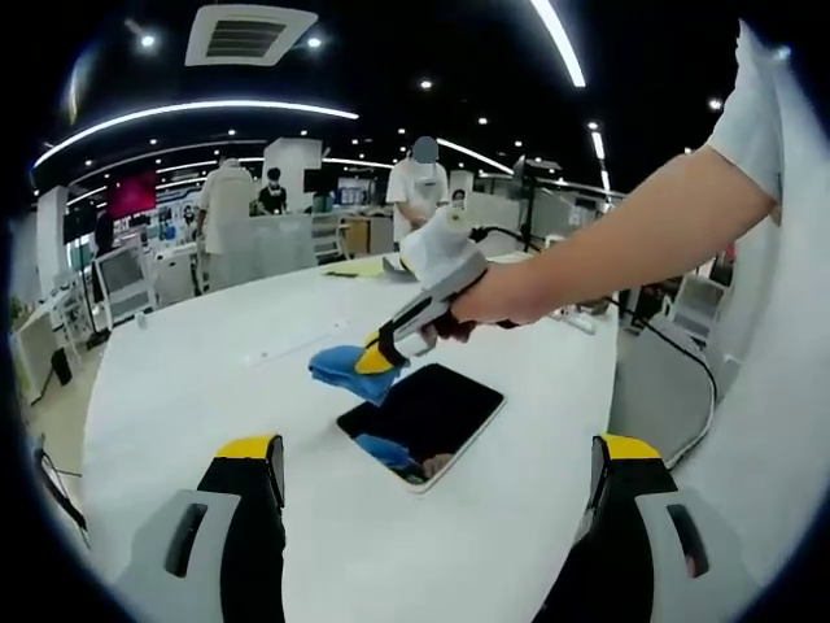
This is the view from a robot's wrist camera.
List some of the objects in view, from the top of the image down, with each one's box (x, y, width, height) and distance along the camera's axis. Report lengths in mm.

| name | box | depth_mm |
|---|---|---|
| computer monitor | [303, 167, 34, 26] | 3566 |
| computer monitor | [575, 196, 24, 14] | 5169 |
| white office chair | [311, 214, 38, 46] | 3008 |
| black tablet | [337, 363, 167, 128] | 393 |

